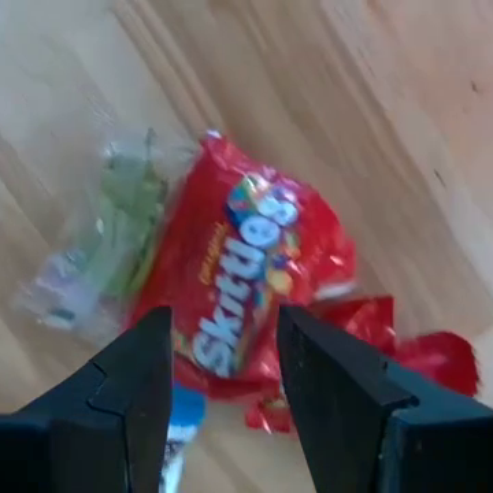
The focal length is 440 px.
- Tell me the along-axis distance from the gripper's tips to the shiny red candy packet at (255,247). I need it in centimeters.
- ~2.5 centimeters.
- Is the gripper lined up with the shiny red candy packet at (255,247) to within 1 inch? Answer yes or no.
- Yes.
